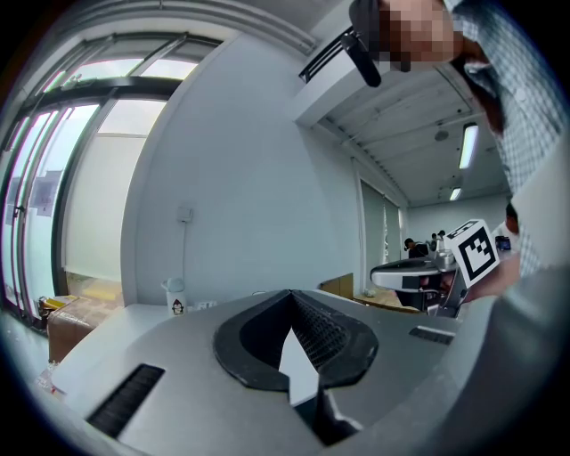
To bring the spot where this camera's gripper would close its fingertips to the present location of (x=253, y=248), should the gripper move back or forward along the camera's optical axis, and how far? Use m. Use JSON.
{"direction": "forward", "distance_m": 0.772}

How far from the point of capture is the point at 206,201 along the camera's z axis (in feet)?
2.442

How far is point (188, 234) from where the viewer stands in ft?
2.211

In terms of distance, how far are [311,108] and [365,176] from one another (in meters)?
1.688

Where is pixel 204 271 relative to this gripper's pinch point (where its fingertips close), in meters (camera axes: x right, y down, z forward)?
(-0.494, 0.207, 0.591)

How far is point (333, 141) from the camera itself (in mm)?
1529

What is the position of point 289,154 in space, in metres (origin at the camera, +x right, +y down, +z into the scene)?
(0.029, -0.663, 1.135)

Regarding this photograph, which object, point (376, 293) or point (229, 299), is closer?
point (229, 299)

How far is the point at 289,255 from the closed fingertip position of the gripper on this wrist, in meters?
0.940

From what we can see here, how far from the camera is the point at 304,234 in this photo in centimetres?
113.3

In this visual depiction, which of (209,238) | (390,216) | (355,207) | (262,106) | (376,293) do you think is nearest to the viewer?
(209,238)

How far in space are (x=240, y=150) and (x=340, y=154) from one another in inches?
54.33

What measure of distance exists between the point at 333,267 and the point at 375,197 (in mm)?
2206

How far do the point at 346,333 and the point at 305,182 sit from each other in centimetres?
125.6

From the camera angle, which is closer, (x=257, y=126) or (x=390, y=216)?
(x=257, y=126)

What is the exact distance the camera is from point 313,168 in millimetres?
1290

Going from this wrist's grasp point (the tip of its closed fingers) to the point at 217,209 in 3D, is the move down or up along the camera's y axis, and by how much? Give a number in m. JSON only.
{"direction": "up", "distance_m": 0.163}

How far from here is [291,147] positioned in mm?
1158

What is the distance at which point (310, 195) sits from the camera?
1221 millimetres

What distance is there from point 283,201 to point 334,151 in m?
1.125

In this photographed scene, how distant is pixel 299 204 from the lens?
3.741 feet

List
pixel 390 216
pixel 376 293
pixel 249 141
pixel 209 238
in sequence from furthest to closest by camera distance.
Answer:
1. pixel 390 216
2. pixel 376 293
3. pixel 249 141
4. pixel 209 238

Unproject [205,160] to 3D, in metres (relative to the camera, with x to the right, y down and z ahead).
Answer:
(-0.533, -0.436, 0.749)

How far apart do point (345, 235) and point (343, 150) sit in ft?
4.017

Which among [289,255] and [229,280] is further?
[289,255]

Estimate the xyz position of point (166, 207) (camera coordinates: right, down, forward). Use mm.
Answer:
(-688, -110, 612)

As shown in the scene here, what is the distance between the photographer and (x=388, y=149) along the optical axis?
1.720 metres
